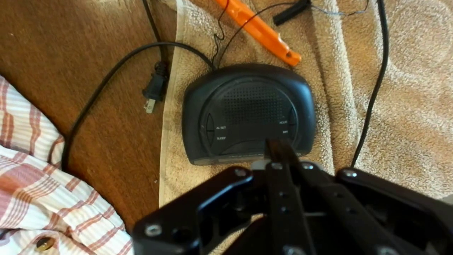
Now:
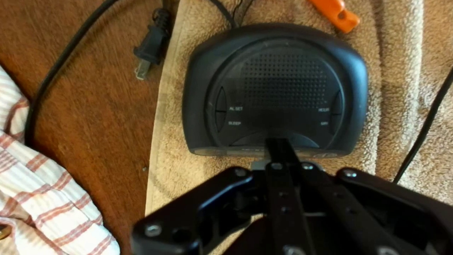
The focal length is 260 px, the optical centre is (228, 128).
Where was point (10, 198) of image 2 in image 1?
[53, 214]
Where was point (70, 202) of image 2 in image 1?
[100, 214]
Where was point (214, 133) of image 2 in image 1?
[207, 147]
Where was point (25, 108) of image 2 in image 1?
[62, 143]
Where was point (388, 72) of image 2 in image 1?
[329, 89]
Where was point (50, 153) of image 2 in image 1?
[81, 176]
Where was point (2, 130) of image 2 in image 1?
[46, 161]
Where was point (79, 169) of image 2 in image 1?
[104, 187]
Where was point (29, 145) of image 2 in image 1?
[65, 171]
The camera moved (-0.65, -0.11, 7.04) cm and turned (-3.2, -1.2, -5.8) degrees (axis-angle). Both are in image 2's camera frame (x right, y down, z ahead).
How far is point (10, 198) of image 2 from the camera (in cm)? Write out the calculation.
Match in image 1: (53, 214)
Lens distortion: small
Corrected for the turn = (53, 214) rotated by (3.2, 1.2, 5.8) degrees = (56, 180)
Parallax in x = 56 − 10 = 46 px
Pixels from centre = 56 − 228 = -172 px
Depth = (focal length × move right − pixels from centre × move ahead) ÷ parallax = (260 × (-0.65) − (-172) × 7.04) ÷ 46 = (-169 − (-1210.88)) ÷ 46 = 1041.88 ÷ 46 = 22.6 cm
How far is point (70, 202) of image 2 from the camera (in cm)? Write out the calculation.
Match in image 1: (100, 214)
Lens distortion: small
Corrected for the turn = (100, 214) rotated by (3.2, 1.2, 5.8) degrees = (101, 185)
Parallax in x = 101 − 70 = 31 px
Pixels from centre = 101 − 228 = -127 px
Depth = (focal length × move right − pixels from centre × move ahead) ÷ parallax = (260 × (-0.65) − (-127) × 7.04) ÷ 31 = (-169 − (-894.08)) ÷ 31 = 725.08 ÷ 31 = 23.4 cm
